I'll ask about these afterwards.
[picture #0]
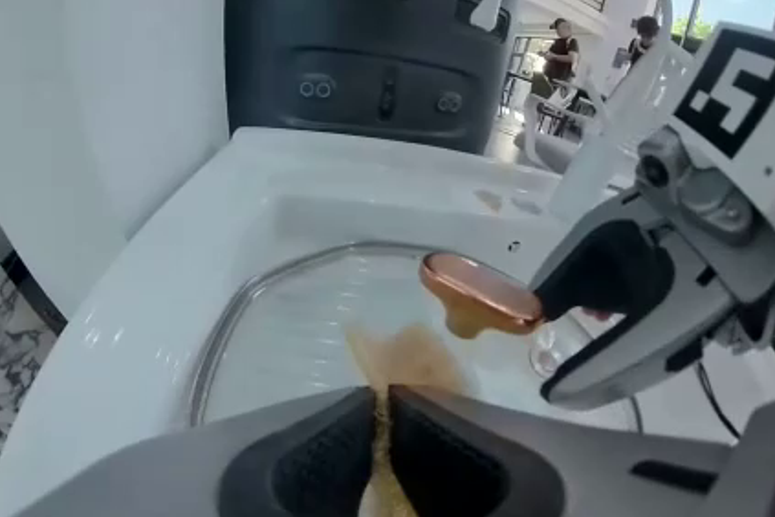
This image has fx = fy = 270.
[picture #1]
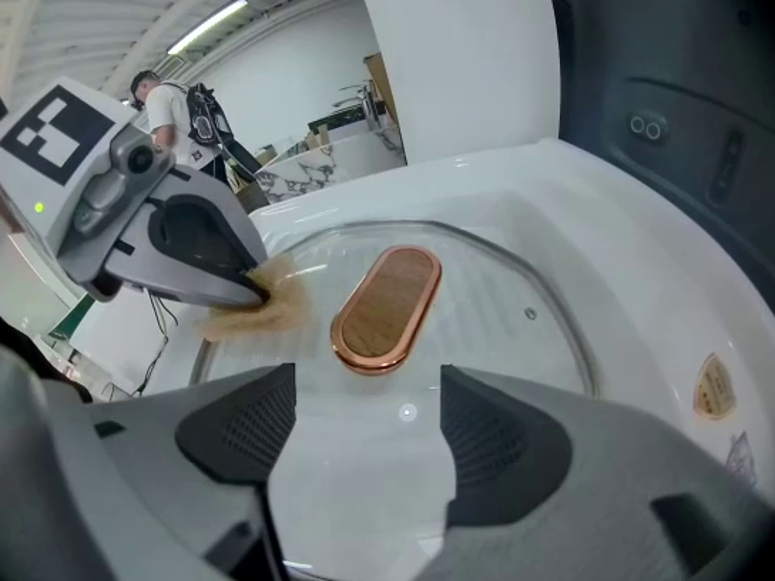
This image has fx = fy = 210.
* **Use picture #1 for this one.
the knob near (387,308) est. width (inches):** 1.4
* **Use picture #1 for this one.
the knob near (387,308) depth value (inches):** 3.8
